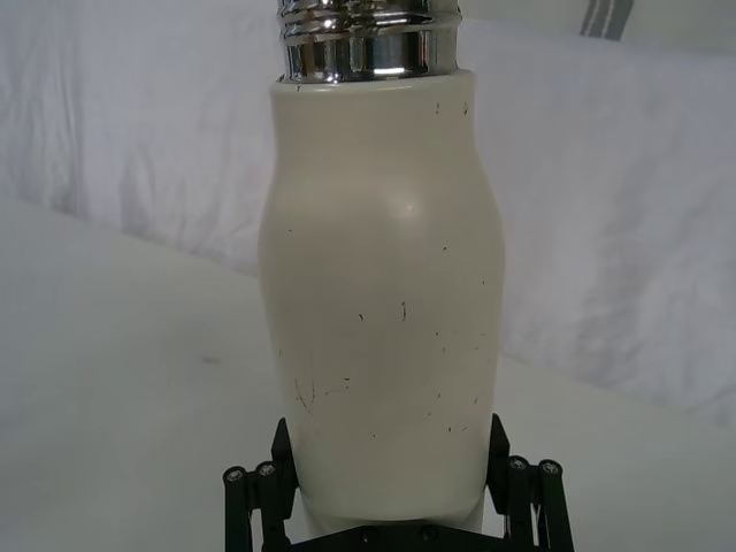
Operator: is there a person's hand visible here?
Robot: no, there's no hand in view.
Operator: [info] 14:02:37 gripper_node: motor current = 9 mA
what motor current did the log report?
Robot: 9 mA
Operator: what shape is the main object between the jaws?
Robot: rounded, tapering toward the bottom
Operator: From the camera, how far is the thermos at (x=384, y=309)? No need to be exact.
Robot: 110 mm
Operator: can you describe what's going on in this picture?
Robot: a cream-colored bottle with a shiny metal top is between the black jaws of a gripper. its surface has a bunch of small dark scratches and chips. behind it there's a pale surface and some white fabric.
